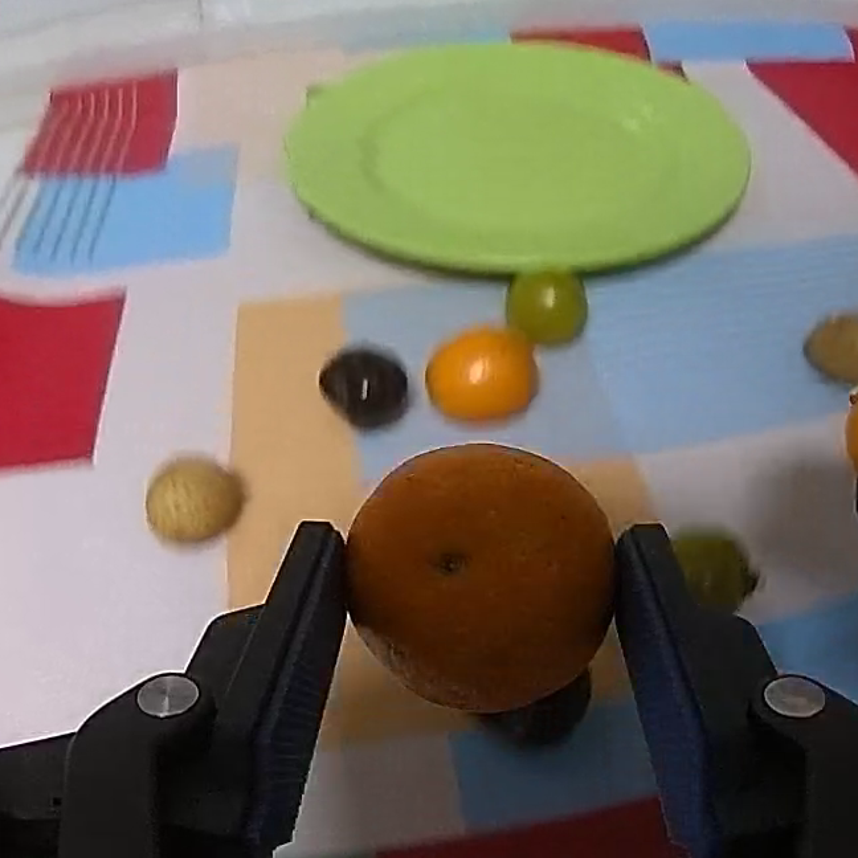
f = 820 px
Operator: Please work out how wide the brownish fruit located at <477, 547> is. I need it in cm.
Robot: The span of the brownish fruit located at <477, 547> from edge to edge is 3.8 cm.
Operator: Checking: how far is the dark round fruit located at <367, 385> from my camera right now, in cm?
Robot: Looking through the camera, the dark round fruit located at <367, 385> is about 24.8 cm away.
